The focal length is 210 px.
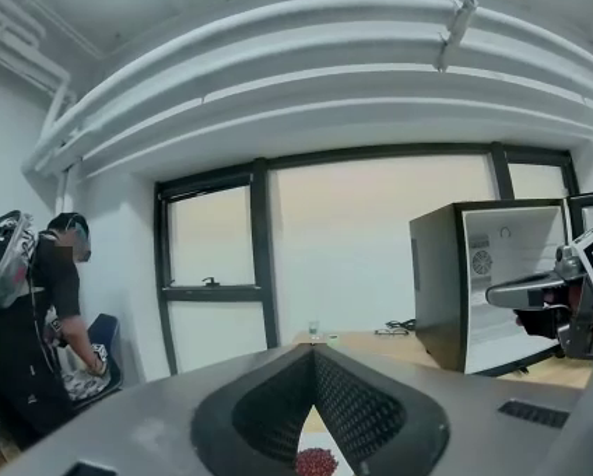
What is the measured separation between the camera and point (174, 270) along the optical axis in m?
1.54

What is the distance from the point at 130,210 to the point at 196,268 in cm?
64.1

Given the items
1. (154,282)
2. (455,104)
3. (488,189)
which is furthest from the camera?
(154,282)

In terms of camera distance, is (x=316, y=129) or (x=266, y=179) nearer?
(x=316, y=129)

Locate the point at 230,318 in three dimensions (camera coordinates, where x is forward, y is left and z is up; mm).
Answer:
(1381, 462, -554)

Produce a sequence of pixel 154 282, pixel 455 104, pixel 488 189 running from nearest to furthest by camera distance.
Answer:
1. pixel 455 104
2. pixel 488 189
3. pixel 154 282

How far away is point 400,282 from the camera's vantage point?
1.20 meters

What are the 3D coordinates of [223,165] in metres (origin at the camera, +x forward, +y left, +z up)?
(1.436, 0.525, 0.514)

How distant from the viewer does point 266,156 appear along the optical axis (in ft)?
4.47

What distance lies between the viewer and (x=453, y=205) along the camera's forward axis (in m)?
0.43

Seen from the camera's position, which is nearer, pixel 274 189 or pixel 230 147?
pixel 230 147

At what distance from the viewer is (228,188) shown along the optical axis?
1.46 m

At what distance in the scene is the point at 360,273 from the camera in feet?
4.12

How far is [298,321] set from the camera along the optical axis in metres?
1.32

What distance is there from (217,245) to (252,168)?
0.59m

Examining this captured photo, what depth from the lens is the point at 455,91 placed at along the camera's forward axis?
2.982 ft

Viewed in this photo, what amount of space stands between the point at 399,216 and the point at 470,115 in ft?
2.46

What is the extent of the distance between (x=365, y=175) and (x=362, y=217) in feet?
0.92

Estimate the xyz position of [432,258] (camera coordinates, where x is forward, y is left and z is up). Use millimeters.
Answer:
(567, -411, -61)

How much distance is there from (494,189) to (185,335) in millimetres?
2507

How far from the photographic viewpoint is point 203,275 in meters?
1.48

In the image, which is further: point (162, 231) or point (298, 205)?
point (162, 231)

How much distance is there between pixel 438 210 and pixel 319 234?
857 millimetres
